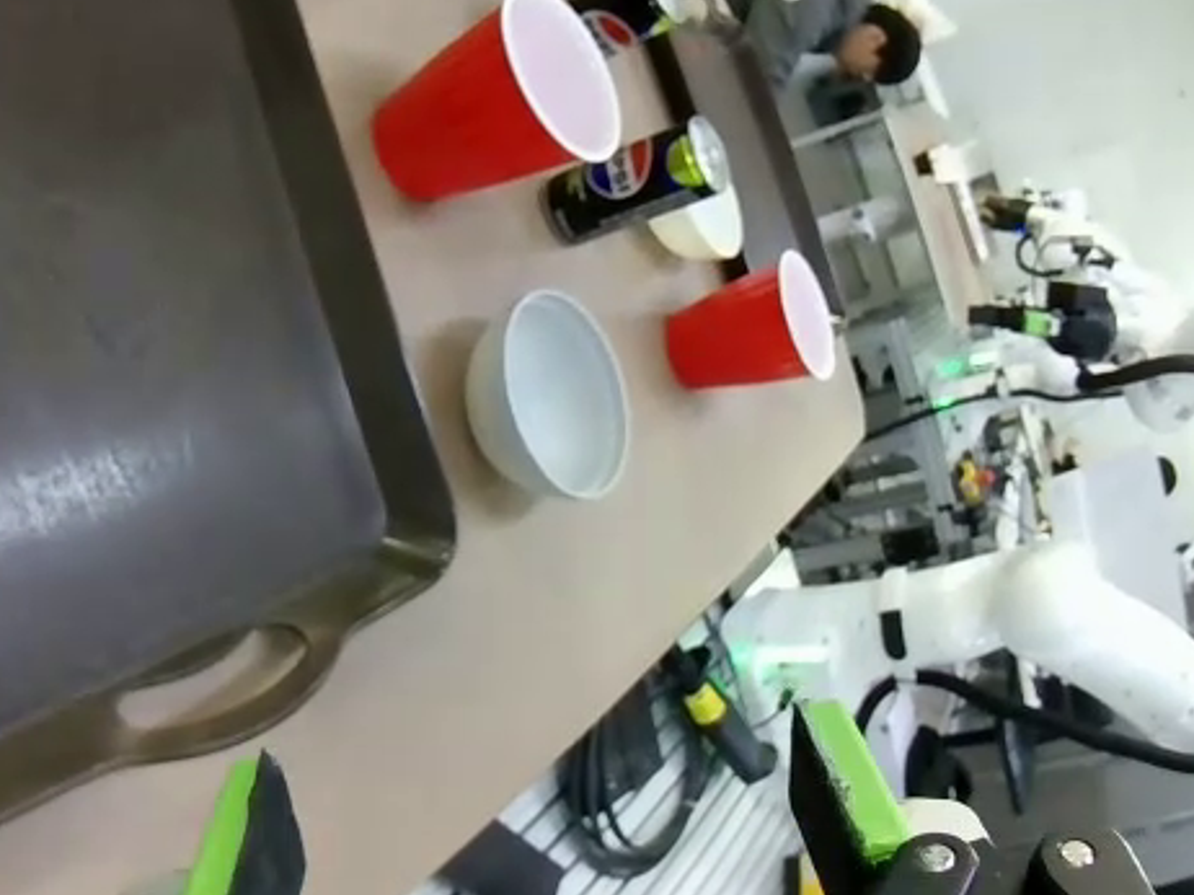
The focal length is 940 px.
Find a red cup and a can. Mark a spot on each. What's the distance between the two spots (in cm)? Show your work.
Red cup: pixel (518, 99), depth ≈ 41.5 cm
Can: pixel (655, 177), depth ≈ 55.6 cm
Gap in the image plane ≈ 8.6 cm
Depth gap = 55.6 - 41.5 = 14.1 cm
Total distance = sqrt(gap in the image plane^2 + depth gap^2) = sqrt(8.6^2 + 14.1^2) = 16.5 cm
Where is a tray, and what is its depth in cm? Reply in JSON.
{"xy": [81, 425], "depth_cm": 30.6}
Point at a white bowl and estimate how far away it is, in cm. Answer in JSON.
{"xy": [575, 438], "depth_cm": 54.2}
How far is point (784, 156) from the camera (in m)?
1.064
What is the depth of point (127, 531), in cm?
31.2
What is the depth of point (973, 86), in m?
3.555
